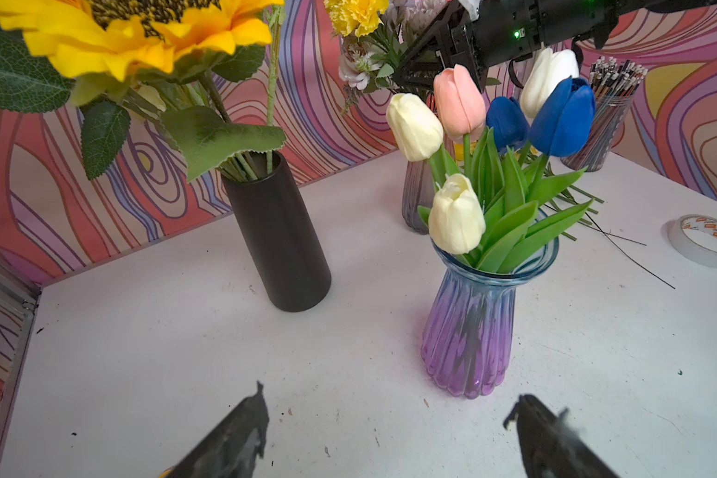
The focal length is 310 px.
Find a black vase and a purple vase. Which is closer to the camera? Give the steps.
Black vase: pixel (266, 202), depth ≈ 34.3 cm
Purple vase: pixel (466, 337), depth ≈ 30.0 cm
Comparison: 30.0 < 34.3
Answer: purple vase
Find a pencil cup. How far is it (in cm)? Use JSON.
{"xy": [612, 107], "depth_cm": 57.1}
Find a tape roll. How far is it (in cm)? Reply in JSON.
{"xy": [705, 256], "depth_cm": 47.2}
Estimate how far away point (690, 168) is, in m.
0.644
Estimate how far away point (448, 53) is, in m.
0.313
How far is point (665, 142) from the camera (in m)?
0.665
